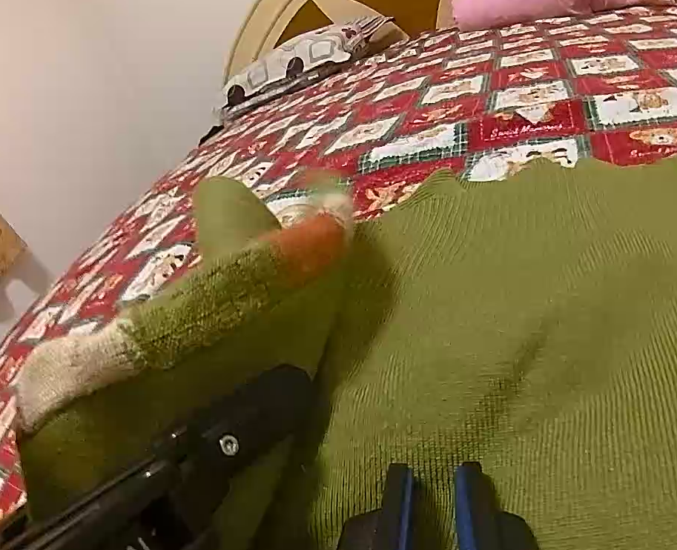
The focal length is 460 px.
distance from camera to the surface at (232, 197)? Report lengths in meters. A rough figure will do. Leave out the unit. 0.21
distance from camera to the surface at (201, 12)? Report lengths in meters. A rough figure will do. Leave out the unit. 1.65
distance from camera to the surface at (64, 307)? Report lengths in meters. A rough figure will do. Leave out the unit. 0.61
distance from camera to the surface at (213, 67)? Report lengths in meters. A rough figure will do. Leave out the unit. 1.77
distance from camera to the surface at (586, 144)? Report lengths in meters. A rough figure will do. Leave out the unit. 0.26
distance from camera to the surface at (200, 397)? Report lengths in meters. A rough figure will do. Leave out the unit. 0.12
